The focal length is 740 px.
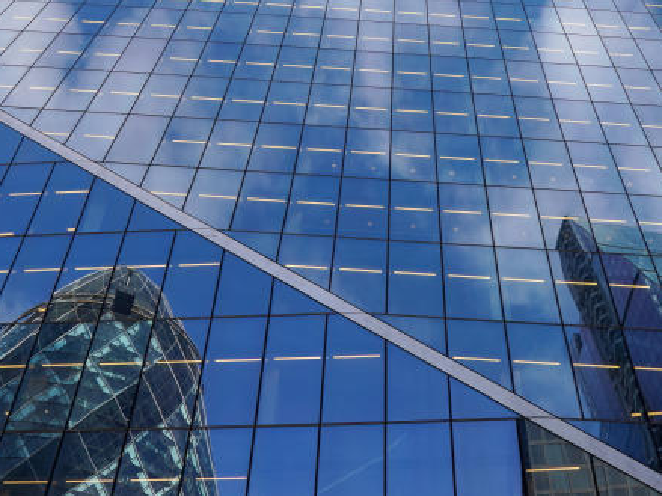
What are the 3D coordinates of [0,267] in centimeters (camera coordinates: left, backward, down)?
(1096, -2528, 60)

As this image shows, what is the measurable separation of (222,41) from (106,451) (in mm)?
21790

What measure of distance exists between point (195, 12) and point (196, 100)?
7.97m

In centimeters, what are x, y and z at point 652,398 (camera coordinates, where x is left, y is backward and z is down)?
(-929, -2120, 433)

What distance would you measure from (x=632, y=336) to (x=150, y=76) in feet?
75.9

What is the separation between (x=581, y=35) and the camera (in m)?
37.4

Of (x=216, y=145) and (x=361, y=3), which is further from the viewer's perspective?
(x=361, y=3)

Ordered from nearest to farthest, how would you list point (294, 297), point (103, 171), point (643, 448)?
1. point (643, 448)
2. point (294, 297)
3. point (103, 171)

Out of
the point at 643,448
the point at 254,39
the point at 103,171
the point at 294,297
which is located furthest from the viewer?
the point at 254,39

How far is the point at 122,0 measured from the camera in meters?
38.9

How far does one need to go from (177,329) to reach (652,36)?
29258 millimetres

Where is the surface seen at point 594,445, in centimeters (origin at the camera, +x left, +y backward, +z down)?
(-718, -2007, 533)

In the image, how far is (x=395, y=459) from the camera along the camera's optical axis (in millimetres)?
20133

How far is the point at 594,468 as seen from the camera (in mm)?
19672

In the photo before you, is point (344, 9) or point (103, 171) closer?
point (103, 171)

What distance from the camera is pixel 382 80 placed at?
3326 centimetres

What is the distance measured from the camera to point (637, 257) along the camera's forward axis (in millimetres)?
25520

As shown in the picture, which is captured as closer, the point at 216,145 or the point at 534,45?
the point at 216,145

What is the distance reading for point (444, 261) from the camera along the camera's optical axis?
25268mm

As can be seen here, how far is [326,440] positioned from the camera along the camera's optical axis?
810 inches

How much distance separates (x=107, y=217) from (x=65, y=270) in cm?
262

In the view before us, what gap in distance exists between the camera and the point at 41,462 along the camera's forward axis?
20313mm

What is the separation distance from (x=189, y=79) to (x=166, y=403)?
17.1 meters
